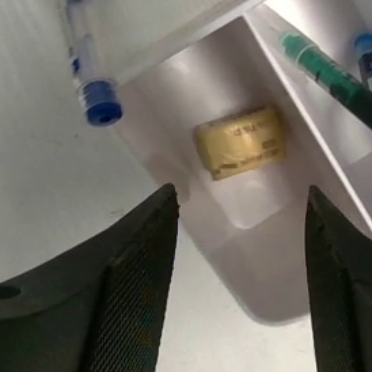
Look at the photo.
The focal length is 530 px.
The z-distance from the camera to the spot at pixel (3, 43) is 21.5 cm.
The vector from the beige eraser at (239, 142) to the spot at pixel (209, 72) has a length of 3.2 cm.
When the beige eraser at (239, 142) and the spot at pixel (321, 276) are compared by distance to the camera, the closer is the spot at pixel (321, 276).
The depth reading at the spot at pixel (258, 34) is 12.6 cm.
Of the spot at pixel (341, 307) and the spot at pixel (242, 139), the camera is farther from the spot at pixel (242, 139).
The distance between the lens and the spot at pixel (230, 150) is 21.3 cm.
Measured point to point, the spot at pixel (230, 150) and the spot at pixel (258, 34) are 9.0 cm apart.
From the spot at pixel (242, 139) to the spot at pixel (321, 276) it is 12.1 cm.
